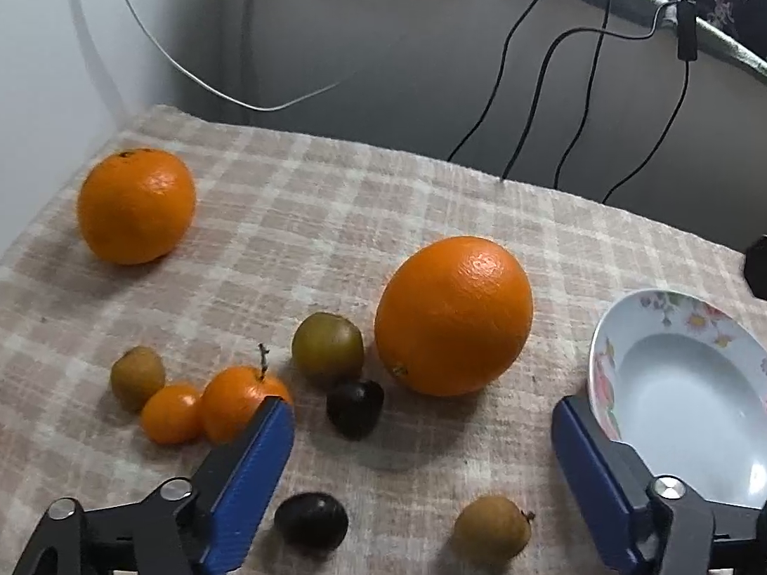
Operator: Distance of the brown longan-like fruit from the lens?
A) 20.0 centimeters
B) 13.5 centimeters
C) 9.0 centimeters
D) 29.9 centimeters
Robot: B
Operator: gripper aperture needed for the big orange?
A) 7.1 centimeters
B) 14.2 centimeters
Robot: A
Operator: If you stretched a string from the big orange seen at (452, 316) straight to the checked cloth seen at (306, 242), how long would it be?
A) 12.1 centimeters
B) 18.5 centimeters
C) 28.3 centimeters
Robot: A
